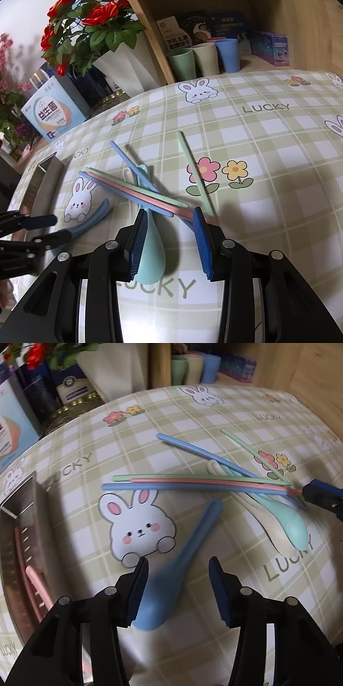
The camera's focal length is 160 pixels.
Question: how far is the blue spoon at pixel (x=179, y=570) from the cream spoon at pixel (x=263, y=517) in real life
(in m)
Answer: 0.104 m

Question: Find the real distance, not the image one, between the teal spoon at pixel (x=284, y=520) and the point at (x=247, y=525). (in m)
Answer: 0.042 m

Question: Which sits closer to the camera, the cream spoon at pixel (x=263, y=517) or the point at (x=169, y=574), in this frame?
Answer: the point at (x=169, y=574)

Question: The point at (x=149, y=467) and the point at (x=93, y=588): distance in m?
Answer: 0.156 m

